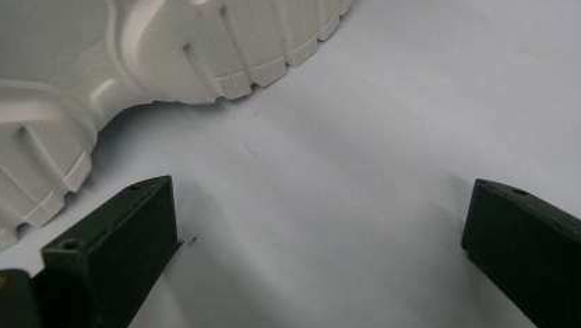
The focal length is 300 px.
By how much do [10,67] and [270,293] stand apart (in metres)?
0.091

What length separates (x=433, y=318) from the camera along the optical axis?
0.296ft

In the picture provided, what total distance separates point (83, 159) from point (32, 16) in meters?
0.041

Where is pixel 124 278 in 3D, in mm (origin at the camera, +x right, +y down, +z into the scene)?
(-35, 24, 63)

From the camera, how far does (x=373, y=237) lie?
0.101m

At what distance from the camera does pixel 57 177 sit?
92 millimetres

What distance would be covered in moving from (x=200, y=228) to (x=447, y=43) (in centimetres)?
13.0

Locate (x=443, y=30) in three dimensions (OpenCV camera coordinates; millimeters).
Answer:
(70, -61, 139)

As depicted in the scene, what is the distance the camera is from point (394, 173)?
0.361ft

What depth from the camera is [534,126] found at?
116 millimetres

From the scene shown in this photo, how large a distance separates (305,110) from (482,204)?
70 millimetres

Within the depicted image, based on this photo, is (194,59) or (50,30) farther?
(194,59)

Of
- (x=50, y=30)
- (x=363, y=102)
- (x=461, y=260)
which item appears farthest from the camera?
(x=363, y=102)

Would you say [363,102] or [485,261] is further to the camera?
[363,102]

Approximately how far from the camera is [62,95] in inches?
3.29

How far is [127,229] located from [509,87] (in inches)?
5.73

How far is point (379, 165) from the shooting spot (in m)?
0.112

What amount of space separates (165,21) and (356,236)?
0.288 feet

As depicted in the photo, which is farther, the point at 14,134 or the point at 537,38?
the point at 537,38

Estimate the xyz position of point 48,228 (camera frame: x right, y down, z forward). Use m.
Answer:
(-0.085, 0.023, 0.105)

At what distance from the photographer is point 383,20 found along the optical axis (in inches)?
5.60

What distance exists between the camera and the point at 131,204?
0.068m

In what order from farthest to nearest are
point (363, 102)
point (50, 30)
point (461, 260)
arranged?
point (363, 102)
point (461, 260)
point (50, 30)
